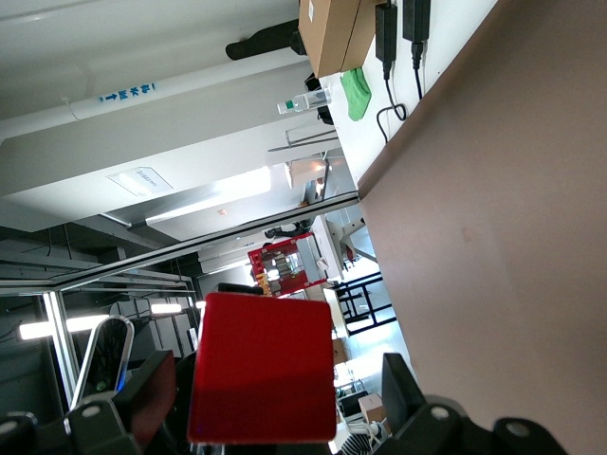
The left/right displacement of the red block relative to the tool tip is 5 mm to the left.
